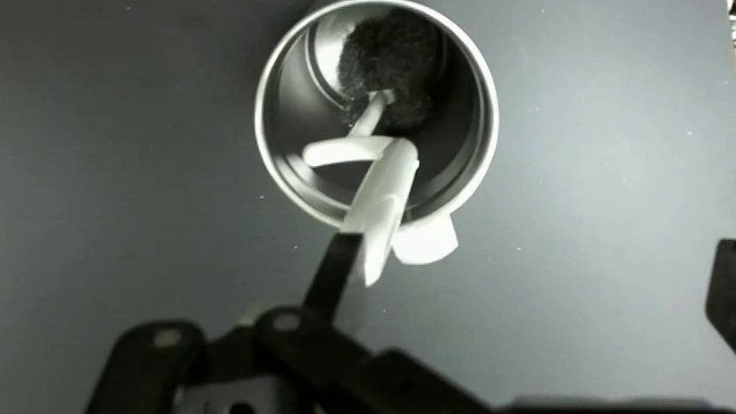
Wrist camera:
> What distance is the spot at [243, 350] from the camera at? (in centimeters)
11.7 centimeters
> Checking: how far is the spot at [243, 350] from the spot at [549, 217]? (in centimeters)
40.4 centimeters
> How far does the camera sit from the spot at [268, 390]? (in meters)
0.115 meters
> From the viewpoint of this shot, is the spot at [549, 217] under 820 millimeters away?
yes
